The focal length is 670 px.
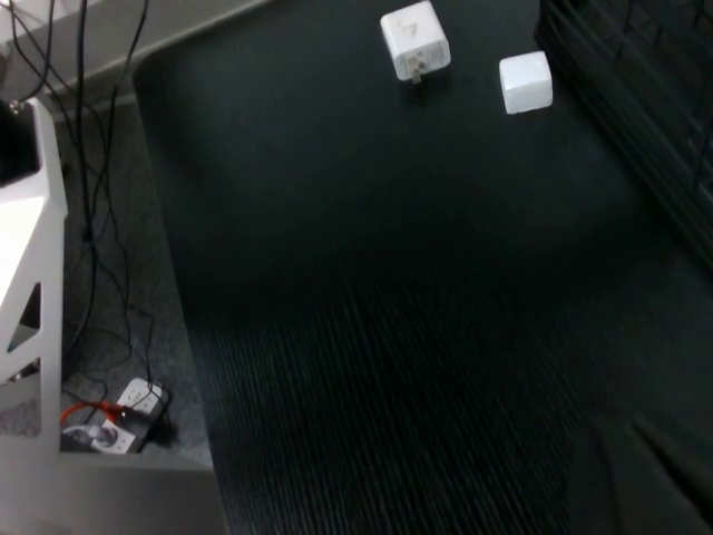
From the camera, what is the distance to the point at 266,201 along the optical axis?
54.5cm

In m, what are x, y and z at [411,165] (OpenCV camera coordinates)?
(0.045, -0.091, 0.526)

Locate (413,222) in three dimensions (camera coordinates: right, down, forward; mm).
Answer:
(44, -44, 502)

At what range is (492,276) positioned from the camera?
1.525ft

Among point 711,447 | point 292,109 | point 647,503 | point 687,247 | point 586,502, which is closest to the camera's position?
point 647,503

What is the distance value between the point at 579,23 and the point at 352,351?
31.7cm

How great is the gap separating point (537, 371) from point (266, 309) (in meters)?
0.196

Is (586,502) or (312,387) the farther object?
(312,387)

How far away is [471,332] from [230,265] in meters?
0.195

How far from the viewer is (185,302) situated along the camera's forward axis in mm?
519

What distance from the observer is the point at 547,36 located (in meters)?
0.553

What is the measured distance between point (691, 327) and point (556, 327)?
0.079m

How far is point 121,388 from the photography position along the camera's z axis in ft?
4.552

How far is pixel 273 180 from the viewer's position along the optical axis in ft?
1.815

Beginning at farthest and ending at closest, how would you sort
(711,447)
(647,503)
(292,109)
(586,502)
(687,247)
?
1. (292,109)
2. (687,247)
3. (711,447)
4. (586,502)
5. (647,503)

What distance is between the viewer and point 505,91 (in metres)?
0.522

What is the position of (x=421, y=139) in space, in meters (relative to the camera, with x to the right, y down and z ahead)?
(0.053, -0.113, 0.536)

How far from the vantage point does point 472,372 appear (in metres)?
0.436

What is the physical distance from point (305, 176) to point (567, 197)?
0.666 feet

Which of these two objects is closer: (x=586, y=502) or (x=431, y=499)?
(x=586, y=502)

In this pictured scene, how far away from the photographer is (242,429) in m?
0.457

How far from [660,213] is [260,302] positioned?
0.937 ft

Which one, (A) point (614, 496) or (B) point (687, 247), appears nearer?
(A) point (614, 496)
